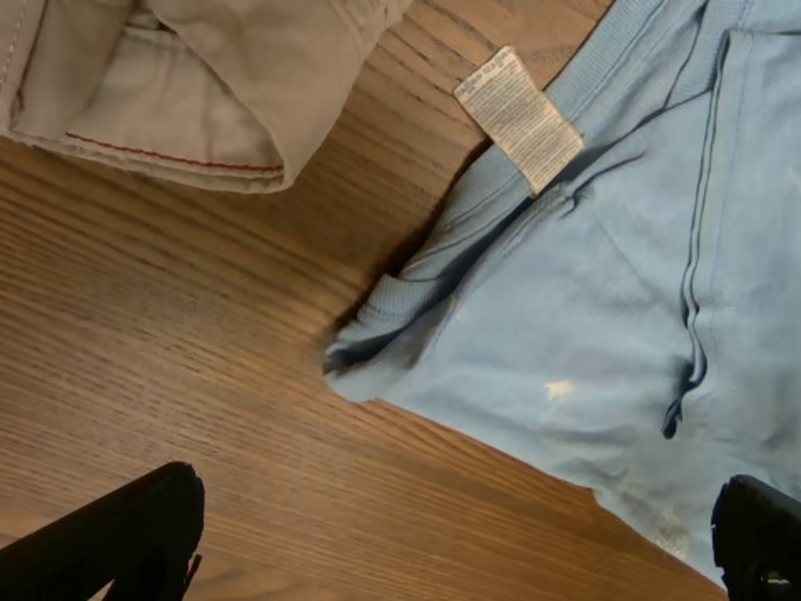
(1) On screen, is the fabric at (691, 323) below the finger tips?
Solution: no
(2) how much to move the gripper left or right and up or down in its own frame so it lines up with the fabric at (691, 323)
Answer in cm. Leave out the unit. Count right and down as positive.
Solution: 10.6, 4.6
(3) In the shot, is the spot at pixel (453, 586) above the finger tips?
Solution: no
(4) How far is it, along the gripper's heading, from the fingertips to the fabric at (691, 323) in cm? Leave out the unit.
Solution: 14.9
